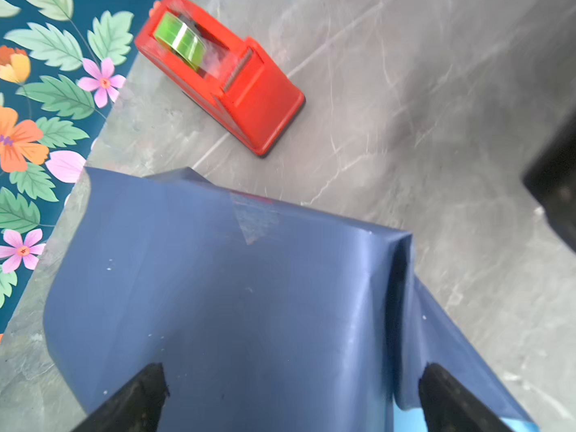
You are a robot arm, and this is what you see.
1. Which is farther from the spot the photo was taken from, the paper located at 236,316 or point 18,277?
point 18,277
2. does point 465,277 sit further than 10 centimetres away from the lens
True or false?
True
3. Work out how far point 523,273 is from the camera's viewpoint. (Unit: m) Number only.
0.141
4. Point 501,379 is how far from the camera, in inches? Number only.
5.2
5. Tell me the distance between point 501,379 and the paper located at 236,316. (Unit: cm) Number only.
13.7
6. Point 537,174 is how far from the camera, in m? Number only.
0.069
